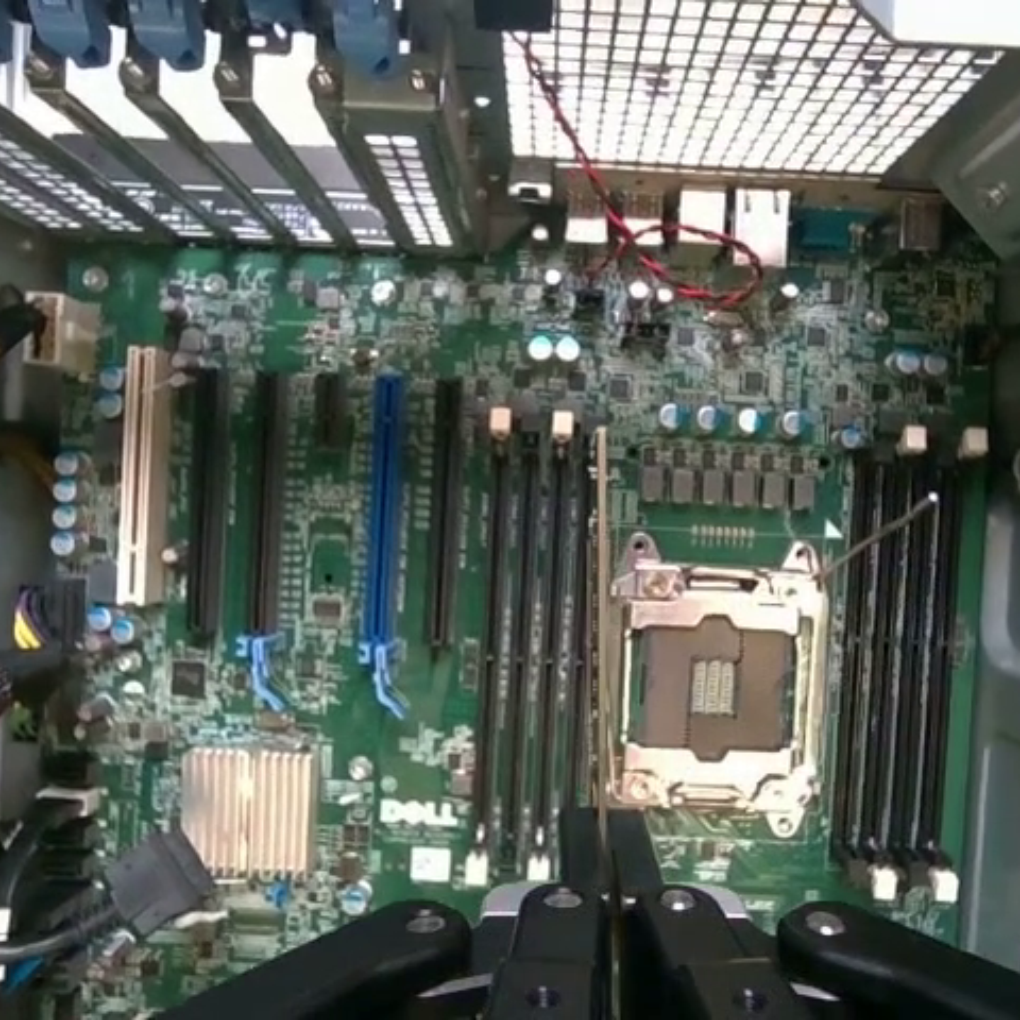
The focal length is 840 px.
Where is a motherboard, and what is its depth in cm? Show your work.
Position in the image: (449, 551)
Edges: (86, 633), (976, 611)
Span in the image = √((976 − 86)² + (633 − 611)²) = 890 px
Actual span ≈ 30.8 cm
Depth = focal length × actual span ÷ span in the image = 840 × 30.8 ÷ 890 = 29.1 cm
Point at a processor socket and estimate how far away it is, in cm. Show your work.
Position in the image: (723, 642)
Edges: (714, 806), (721, 568)
Span in the image = √((721 − 714)² + (806 − 568)²) = 238 px
Actual span ≈ 8.2 cm
Depth = focal length × actual span ÷ span in the image = 840 × 8.2 ÷ 238 = 28.9 cm
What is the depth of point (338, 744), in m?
0.293
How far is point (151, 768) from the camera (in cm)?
29.3
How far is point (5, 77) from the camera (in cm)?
18.3
